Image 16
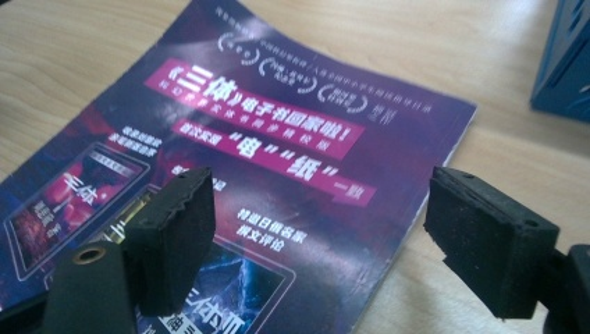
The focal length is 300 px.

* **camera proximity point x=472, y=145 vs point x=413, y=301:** point x=413, y=301
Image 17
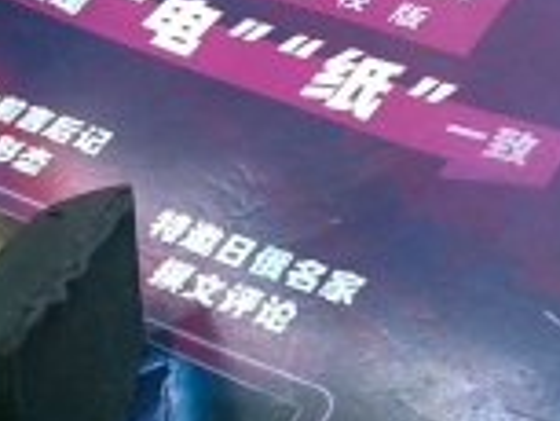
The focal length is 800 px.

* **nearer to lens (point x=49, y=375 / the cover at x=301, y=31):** point x=49, y=375
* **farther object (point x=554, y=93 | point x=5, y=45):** point x=5, y=45
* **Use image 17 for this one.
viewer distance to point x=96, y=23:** 134 mm
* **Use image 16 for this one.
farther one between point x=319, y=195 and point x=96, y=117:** point x=96, y=117
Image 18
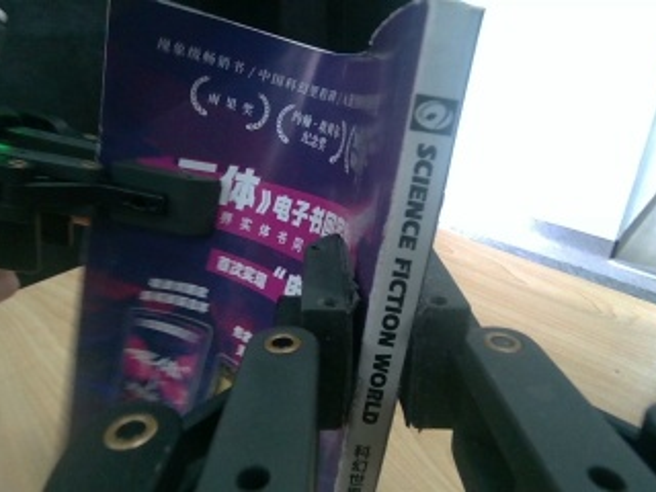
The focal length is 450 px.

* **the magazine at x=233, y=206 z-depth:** 175 mm
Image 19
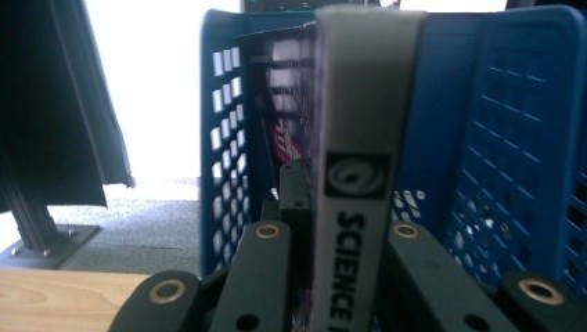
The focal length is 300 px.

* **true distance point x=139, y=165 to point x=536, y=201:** 1986 mm
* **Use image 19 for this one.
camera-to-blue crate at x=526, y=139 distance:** 156 mm
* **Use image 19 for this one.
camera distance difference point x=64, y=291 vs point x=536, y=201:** 185 mm
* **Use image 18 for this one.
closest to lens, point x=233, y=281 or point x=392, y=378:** point x=392, y=378
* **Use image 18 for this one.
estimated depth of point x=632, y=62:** 1452 mm
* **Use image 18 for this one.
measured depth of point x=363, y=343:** 75 mm
